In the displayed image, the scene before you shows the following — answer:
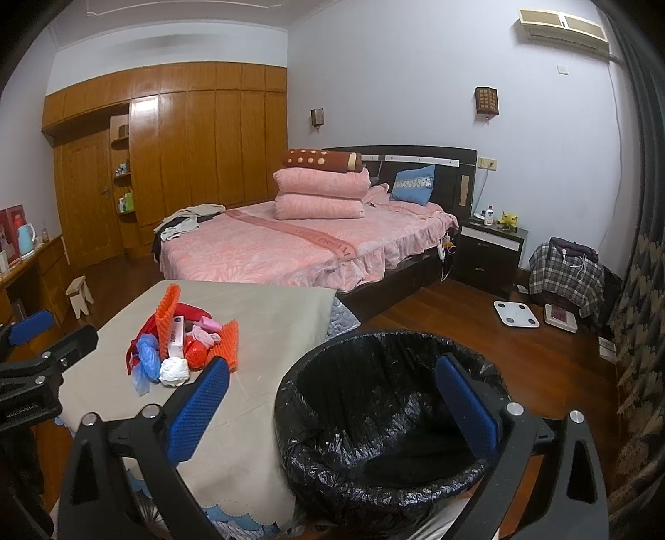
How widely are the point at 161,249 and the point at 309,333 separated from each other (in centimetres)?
162.5

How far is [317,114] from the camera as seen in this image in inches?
109.77

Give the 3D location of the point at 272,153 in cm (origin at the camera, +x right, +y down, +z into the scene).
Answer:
(-91.1, -196.4, 344.2)

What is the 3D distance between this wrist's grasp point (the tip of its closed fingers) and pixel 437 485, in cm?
21.5

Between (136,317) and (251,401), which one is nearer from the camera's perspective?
(251,401)

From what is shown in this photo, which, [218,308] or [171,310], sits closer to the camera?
[171,310]

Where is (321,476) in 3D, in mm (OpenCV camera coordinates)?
(-12, 201, 211)

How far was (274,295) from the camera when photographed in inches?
25.43

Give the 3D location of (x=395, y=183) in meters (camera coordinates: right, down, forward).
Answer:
(0.564, -0.906, 2.140)

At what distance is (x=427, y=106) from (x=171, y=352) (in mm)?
2560

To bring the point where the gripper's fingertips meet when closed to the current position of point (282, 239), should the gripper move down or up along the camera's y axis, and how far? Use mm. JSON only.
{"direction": "up", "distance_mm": 257}

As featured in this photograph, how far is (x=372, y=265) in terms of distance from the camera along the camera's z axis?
127.5 centimetres

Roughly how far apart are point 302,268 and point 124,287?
2.138 meters

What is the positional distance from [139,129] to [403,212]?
10.494 feet

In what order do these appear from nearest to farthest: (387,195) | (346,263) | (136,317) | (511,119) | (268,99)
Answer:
(136,317) → (346,263) → (511,119) → (387,195) → (268,99)

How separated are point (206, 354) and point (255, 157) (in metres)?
3.612

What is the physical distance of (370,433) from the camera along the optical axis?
1.364ft

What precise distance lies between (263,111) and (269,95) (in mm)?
306

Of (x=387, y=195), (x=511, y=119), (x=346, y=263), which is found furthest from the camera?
(x=387, y=195)

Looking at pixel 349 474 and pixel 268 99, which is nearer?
pixel 349 474

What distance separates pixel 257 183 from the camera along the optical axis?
348.0cm

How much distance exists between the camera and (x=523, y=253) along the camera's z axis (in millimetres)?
1625

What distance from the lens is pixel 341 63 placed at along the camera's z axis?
2290mm

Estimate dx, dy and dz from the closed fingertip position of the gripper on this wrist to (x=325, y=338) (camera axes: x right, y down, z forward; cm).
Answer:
(-1.8, 8.3, 41.5)

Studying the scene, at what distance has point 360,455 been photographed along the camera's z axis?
38.9 centimetres

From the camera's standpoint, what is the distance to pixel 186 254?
1095 mm

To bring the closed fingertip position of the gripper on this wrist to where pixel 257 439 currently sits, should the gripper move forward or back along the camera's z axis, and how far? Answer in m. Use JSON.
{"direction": "forward", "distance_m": 0.156}
